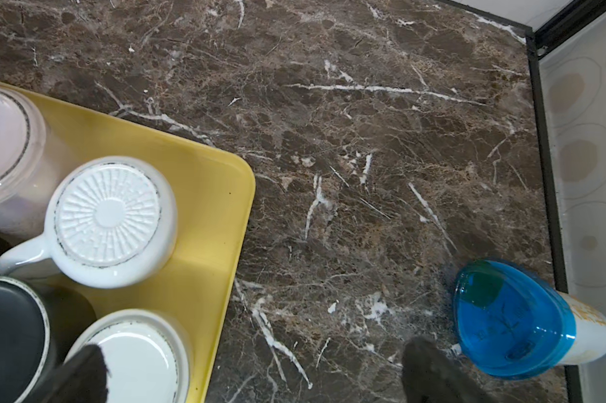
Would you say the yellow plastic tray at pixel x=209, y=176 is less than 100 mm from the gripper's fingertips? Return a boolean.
False
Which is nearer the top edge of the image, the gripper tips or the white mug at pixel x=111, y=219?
The white mug at pixel x=111, y=219
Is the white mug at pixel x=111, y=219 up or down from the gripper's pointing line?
Down
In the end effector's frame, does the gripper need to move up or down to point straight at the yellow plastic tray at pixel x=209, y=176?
Down
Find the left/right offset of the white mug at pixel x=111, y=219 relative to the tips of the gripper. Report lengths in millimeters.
101 mm to the left
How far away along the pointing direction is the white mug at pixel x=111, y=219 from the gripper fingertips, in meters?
0.136 m
